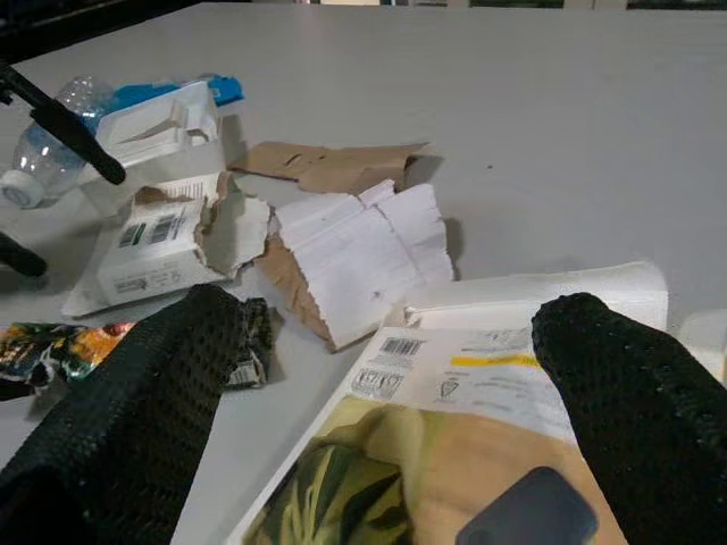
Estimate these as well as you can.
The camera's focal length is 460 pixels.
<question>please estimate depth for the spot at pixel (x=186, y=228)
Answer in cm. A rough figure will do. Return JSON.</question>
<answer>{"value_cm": 27}</answer>
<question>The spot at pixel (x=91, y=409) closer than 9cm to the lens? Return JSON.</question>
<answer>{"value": true}</answer>
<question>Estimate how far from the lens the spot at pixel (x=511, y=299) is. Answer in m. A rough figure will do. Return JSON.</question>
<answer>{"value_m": 0.18}</answer>
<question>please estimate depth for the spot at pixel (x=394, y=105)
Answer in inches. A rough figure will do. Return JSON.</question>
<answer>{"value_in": 15}</answer>
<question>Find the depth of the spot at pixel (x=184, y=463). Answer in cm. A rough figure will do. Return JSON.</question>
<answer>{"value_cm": 7}</answer>
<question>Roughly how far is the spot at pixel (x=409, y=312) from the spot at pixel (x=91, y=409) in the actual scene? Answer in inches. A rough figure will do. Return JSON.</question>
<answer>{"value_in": 6}</answer>
